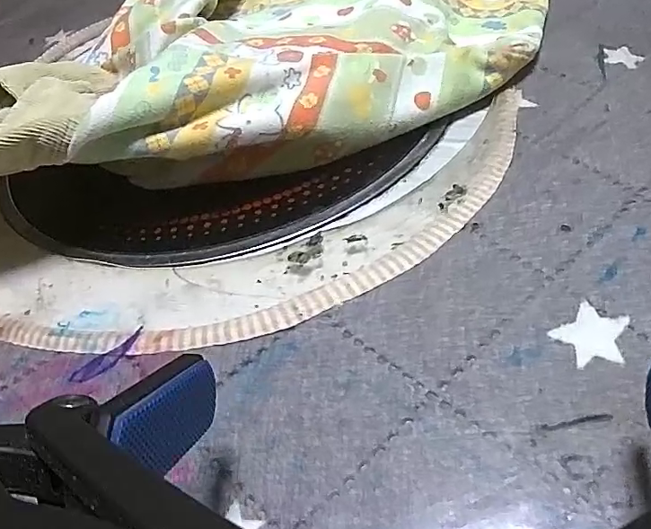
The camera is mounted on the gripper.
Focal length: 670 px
Input: From the camera's point of view, is the spot at pixel <145, 92> or the spot at pixel <133, 60> farther away? Answer in a sentence.
Output: Between the spot at pixel <133, 60> and the spot at pixel <145, 92>, the one lying at greater depth is the spot at pixel <133, 60>.
Input: How much distance separates the camera from the spot at pixel <600, 115>? Use centimetres. A rough figure will do. Answer in a sentence.
Output: As far as I can tell, the spot at pixel <600, 115> is 27 centimetres from the camera.
Input: Say which is nearer to the lens: the spot at pixel <177, 44> or the spot at pixel <607, 345>. Answer in a sentence.
Output: Between the spot at pixel <177, 44> and the spot at pixel <607, 345>, the one that comes first in depth is the spot at pixel <607, 345>.
Input: What is the distance between the camera and the spot at pixel <96, 416>? Use centimetres. A rough figure will do. Answer in a sentence.
Output: The distance from the camera to the spot at pixel <96, 416> is 10 centimetres.
Input: Quick sanity check: the spot at pixel <585, 127> more than 10 centimetres out from the camera?
Output: Yes
Input: Measure how far the spot at pixel <600, 115> and the spot at pixel <177, 44> are from each other. Use centimetres. A rough figure will do. Answer in a sentence.
Output: The distance of the spot at pixel <600, 115> from the spot at pixel <177, 44> is about 19 centimetres.
